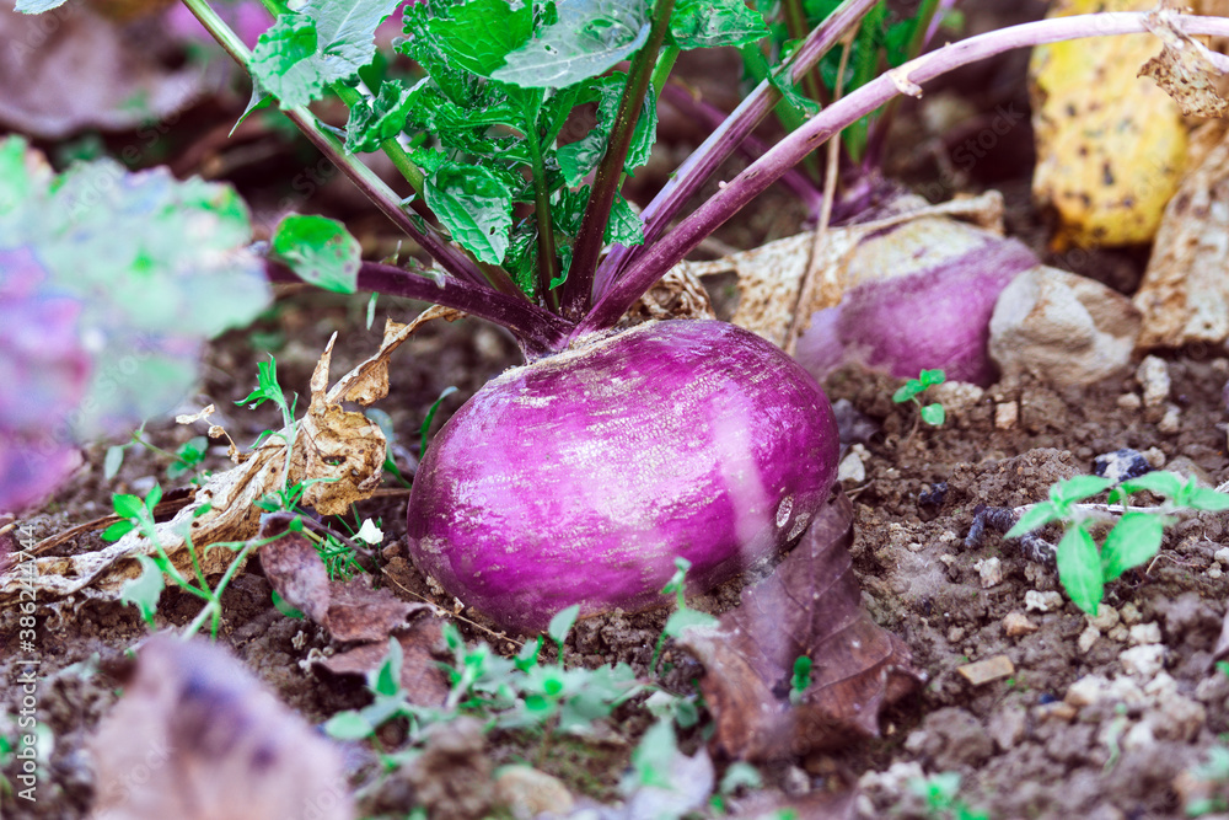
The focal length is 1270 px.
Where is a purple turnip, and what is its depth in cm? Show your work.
Pixel: (623, 471)
Edge pixels: (409, 541), (830, 408)
Apparent size = sqrt((830 - 409)^2 + (541 - 408)^2) = 442 px
True size ≈ 10.2 cm
Distance = focal length * true size / apparent size = 1270 * 10.2 / 442 = 29.3 cm
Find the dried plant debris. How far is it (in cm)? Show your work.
Pixel: (793, 634)
Edge pixels: (753, 757), (852, 507)
Apparent size = sqrt((852 - 753)^2 + (757 - 507)^2) = 269 px
True size ≈ 5.6 cm
Distance = focal length * true size / apparent size = 1270 * 5.6 / 269 = 26.4 cm
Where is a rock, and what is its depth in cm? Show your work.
Pixel: (1062, 327)
Edge pixels: (991, 320), (1138, 335)
Apparent size = sqrt((1138 - 991)^2 + (335 - 320)^2) = 148 px
True size ≈ 4.3 cm
Distance = focal length * true size / apparent size = 1270 * 4.3 / 148 = 36.9 cm
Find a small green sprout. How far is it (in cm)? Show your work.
Pixel: (164, 563)
Edge pixels: (112, 504), (220, 598)
Apparent size = sqrt((220 - 112)^2 + (598 - 504)^2) = 143 px
True size ≈ 3.1 cm
Distance = focal length * true size / apparent size = 1270 * 3.1 / 143 = 27.5 cm
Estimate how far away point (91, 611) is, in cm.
30.7
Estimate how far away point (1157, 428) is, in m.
0.351
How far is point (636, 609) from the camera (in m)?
0.296
